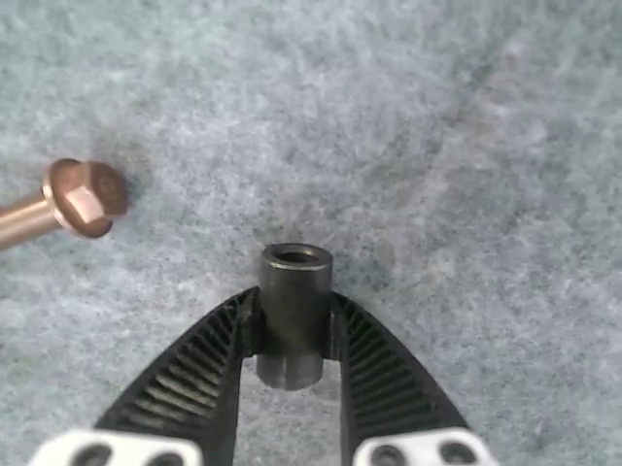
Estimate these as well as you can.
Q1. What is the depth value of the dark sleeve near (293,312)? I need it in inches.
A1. 4.3 in.

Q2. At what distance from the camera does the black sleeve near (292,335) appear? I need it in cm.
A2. 11.1 cm.

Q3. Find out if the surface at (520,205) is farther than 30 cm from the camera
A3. Nope.

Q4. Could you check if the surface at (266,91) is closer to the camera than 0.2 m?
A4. Yep.

